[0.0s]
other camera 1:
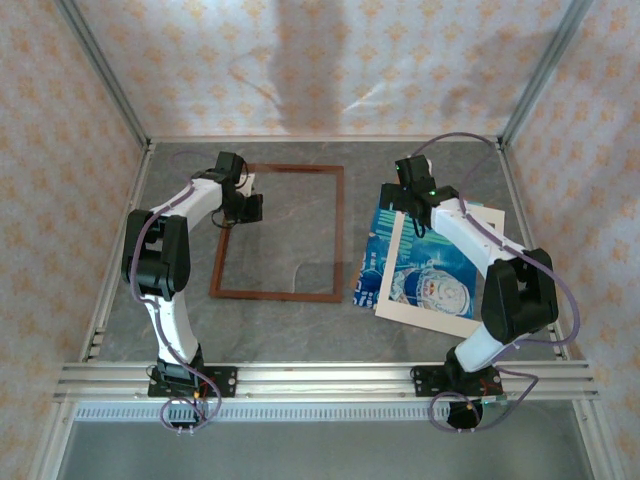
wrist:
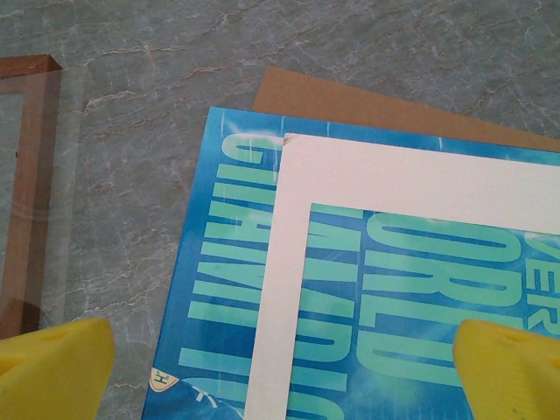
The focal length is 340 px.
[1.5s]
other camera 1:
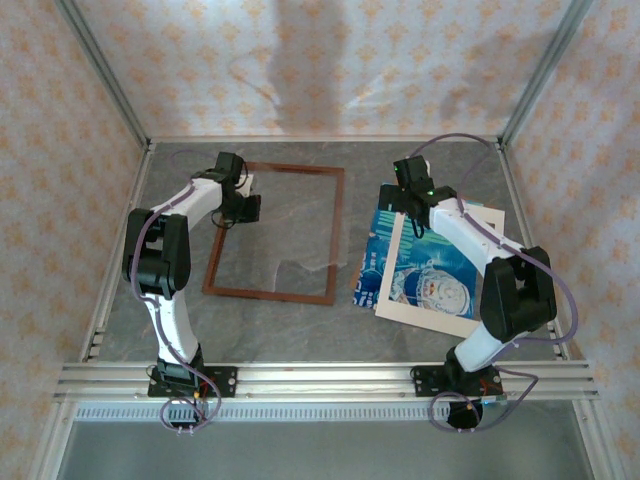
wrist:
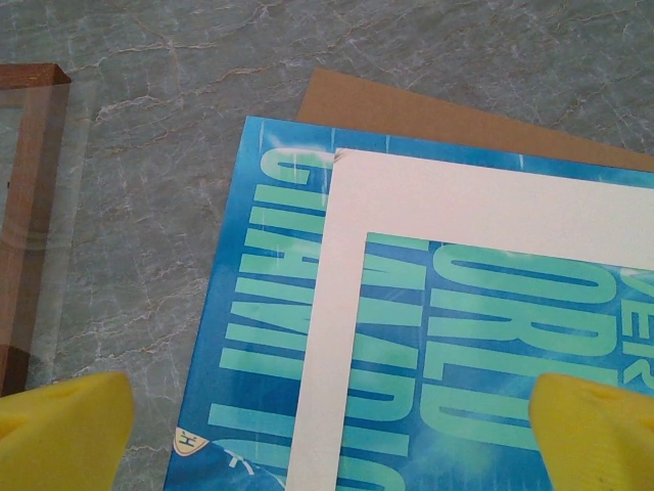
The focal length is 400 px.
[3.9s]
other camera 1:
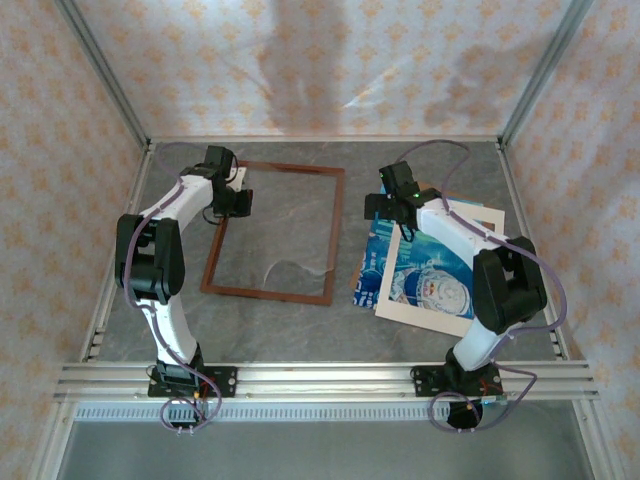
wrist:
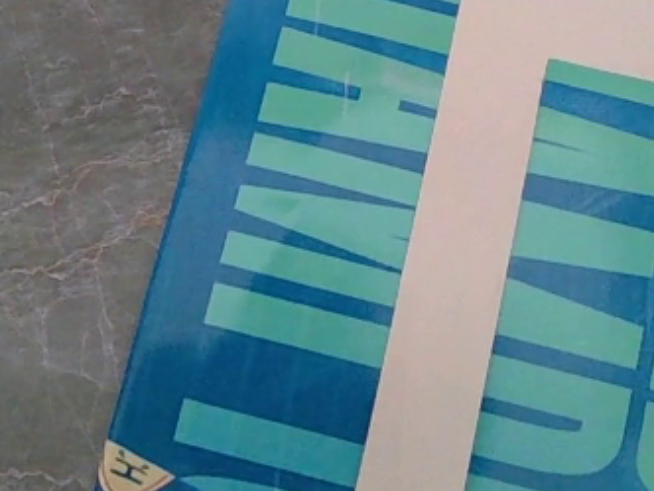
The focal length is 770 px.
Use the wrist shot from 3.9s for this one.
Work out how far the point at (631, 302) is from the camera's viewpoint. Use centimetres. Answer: It's 19 cm away.
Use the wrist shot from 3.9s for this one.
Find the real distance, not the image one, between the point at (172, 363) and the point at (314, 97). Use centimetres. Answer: Roughly 8 cm.
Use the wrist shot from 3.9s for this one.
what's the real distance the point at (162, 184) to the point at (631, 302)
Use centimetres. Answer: Estimated: 12 cm.
